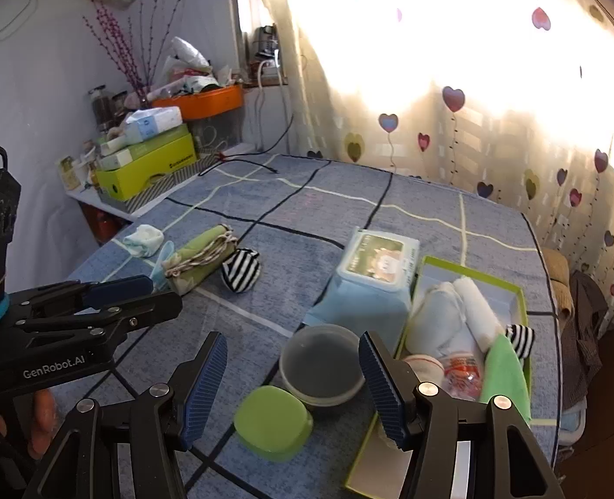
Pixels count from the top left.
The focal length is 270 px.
> Compared with point [311, 264], is point [397, 307] closer to the camera?
yes
> From where this photo was taken, how far away is point [456, 117]?
52.2cm
> Is point [152, 173] or point [431, 73] the nearer one?
point [431, 73]
